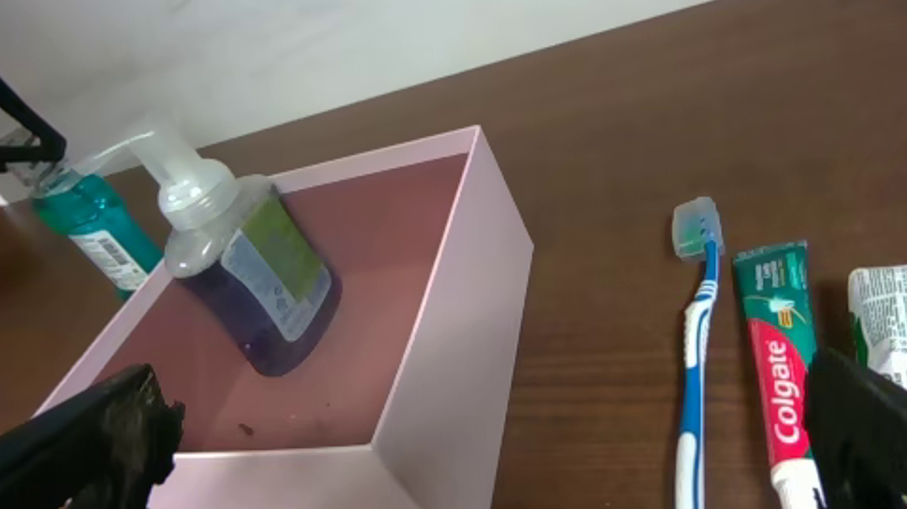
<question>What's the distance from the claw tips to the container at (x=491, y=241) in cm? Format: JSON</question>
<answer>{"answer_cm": 22.4}</answer>
